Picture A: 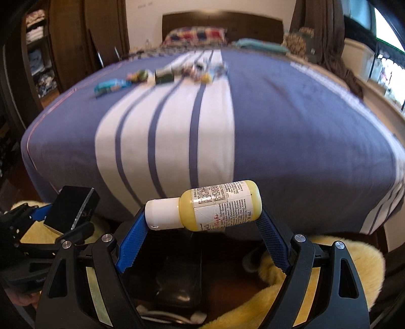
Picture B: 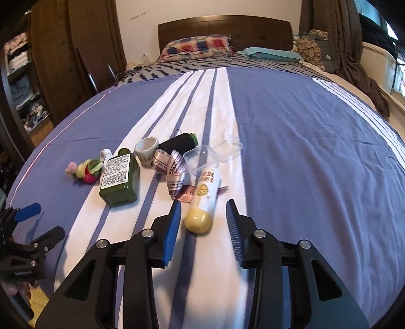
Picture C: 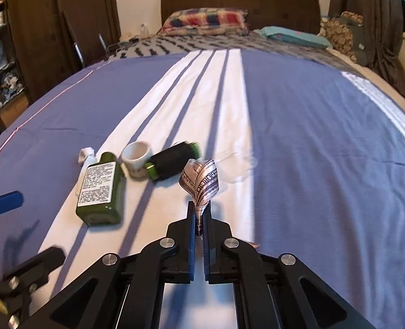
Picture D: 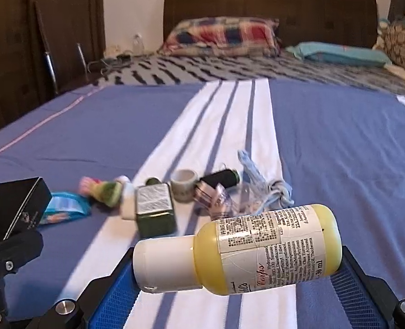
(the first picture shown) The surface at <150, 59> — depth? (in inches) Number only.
26.3
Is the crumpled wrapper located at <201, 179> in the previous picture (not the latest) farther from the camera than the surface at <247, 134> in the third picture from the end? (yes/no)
No.
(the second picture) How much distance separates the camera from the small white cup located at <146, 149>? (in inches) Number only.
7.6
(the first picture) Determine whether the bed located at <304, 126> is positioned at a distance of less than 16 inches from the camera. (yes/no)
Yes.
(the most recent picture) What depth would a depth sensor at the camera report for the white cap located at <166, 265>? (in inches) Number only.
3.9
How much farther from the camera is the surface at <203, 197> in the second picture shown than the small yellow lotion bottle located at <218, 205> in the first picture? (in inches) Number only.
1.5
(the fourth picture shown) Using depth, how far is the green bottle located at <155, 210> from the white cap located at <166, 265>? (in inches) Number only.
7.1
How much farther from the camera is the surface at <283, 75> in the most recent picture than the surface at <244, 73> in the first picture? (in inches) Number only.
24.7
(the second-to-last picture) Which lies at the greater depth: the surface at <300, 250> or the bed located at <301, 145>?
bed located at <301, 145>
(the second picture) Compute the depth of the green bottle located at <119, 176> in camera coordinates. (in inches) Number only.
6.1
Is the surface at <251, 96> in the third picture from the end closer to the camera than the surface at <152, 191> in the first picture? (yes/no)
No.
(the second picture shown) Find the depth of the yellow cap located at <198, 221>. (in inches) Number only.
4.7
